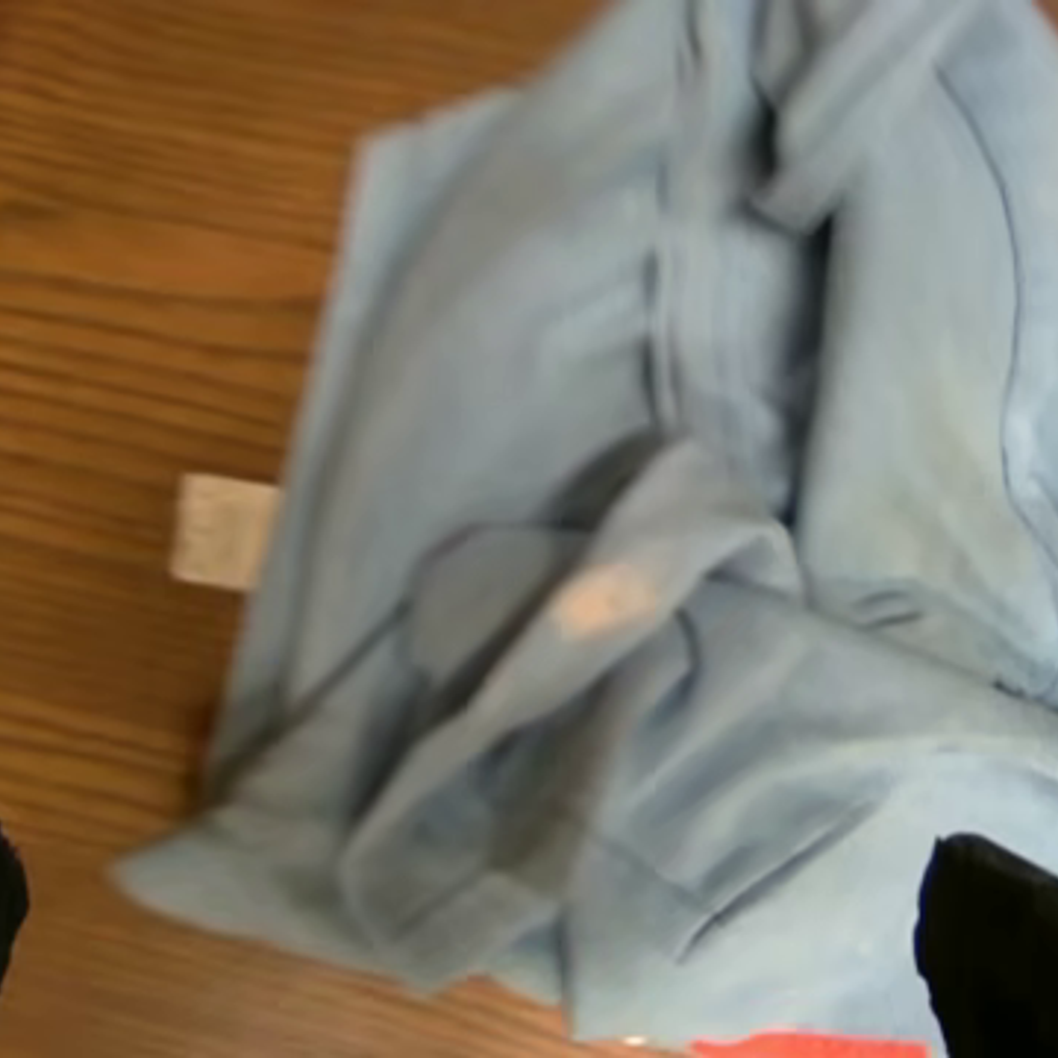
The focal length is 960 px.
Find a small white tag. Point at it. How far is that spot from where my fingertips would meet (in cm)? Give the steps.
Where the fingertips would meet: at (459, 870), depth ≈ 9.5 cm
Small white tag: at (221, 518), depth ≈ 23.4 cm
Forward = object depth − fingertip depth = 23.4 − 9.5 = 13.9 cm
Right of the fingertips ≈ -6.0 cm
Down from the fingertips ≈ -3.7 cm
Total distance = √(forward² + right² + down²) = √(13.9² + (-6.0)² + (-3.7)²) = 15.6 cm
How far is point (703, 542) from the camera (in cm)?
20.5
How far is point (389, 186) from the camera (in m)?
0.224
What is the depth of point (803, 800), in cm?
20.9
